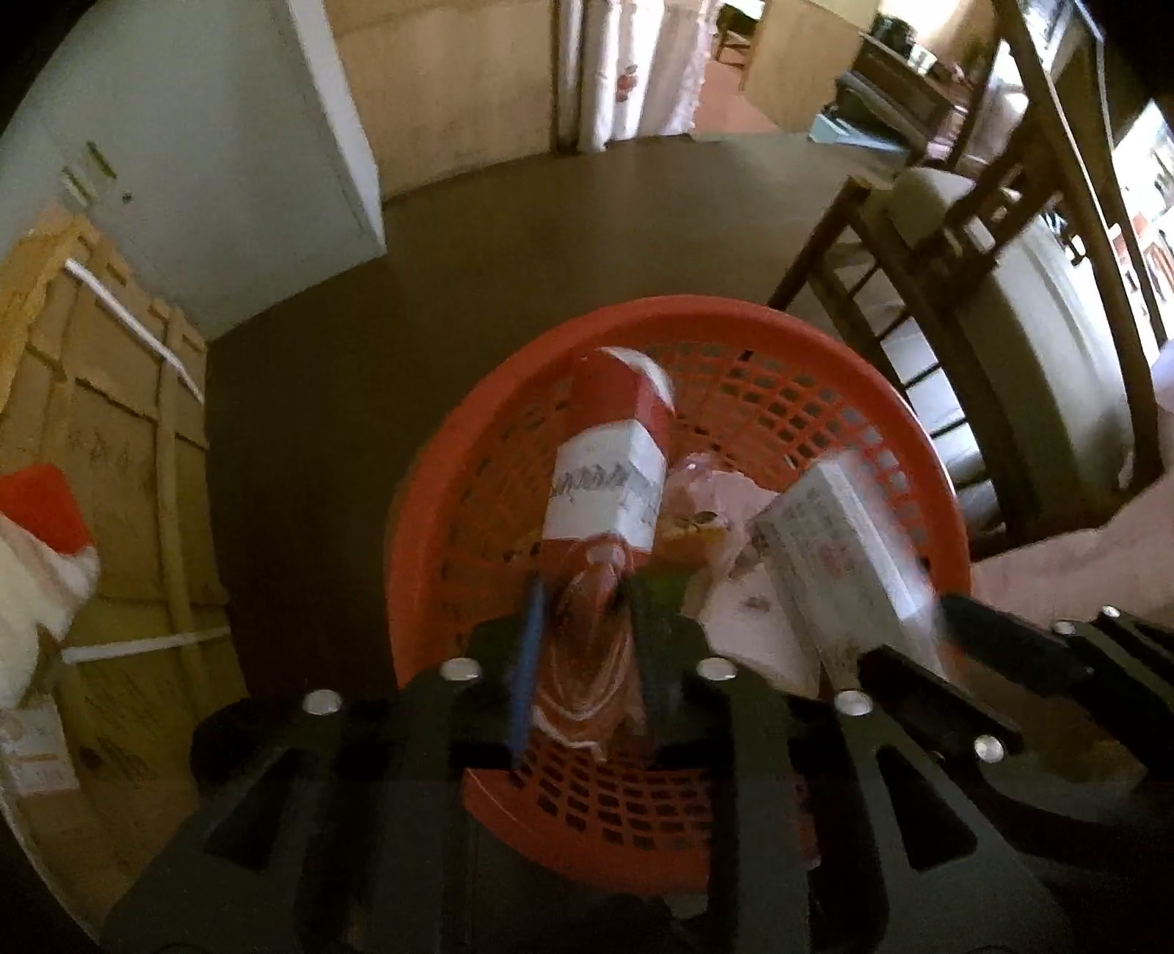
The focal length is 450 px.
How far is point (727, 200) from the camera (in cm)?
102.6
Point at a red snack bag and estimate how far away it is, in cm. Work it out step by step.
Position in the image: (613, 455)
Edges: (542, 544), (649, 557)
Apparent size = sqrt((649 - 542)**2 + (557 - 544)**2) = 108 px
Real size ~ 2.9 cm
Depth = focal length * real size / apparent size = 450 * 2.9 / 108 = 12.1 cm
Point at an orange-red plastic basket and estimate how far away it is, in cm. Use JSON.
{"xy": [768, 392], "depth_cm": 17.4}
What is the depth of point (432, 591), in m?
0.120
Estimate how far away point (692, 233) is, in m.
0.963
